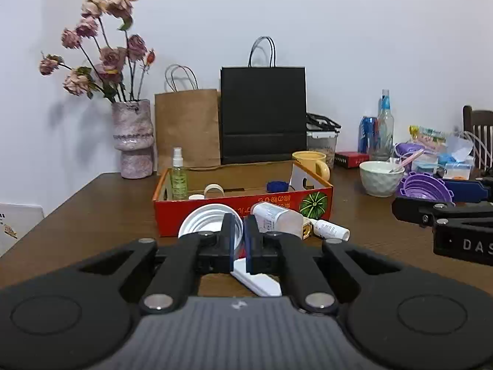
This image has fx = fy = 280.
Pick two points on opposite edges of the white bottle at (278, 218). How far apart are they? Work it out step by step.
Actual span ≈ 8.1 cm
Edge pixels: (253, 215), (303, 222)
Apparent span = √((303 - 253)² + (222 - 215)²) = 50 px
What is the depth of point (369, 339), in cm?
4.3
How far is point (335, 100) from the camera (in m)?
0.929
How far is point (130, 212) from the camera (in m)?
0.568
